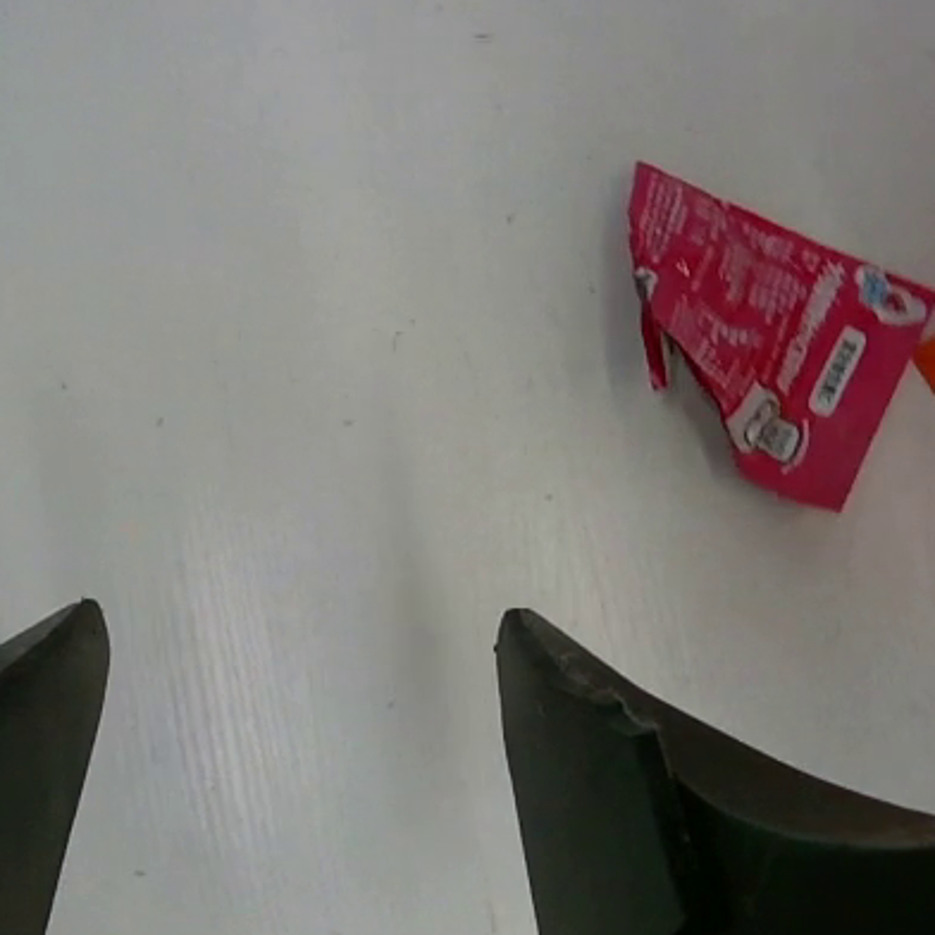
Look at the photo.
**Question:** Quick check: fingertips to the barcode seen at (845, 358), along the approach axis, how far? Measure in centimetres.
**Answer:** 15.1 centimetres.

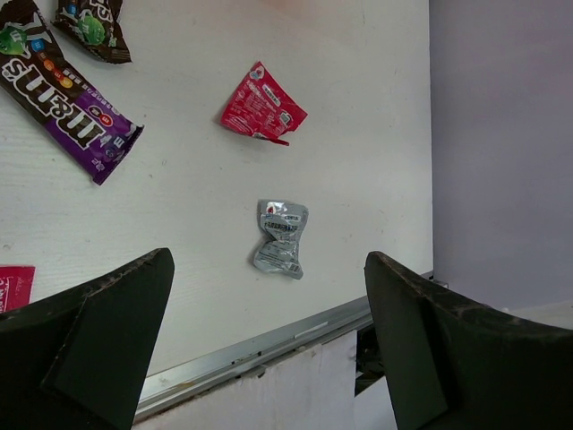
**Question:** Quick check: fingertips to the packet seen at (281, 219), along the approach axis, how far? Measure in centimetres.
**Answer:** 19.2 centimetres.

